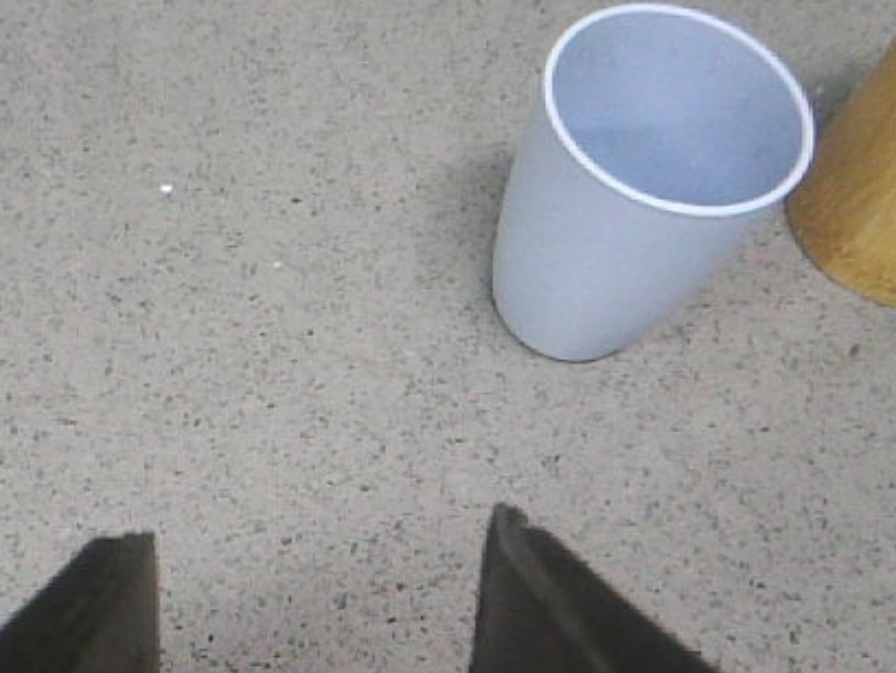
Q1. To put the cup dead centre, is aiming the camera a bit more to the left the correct fix?
A1. No.

Q2. Swinging the camera left or right would put the cup closer to the centre of view. Which is it?
A2. Right.

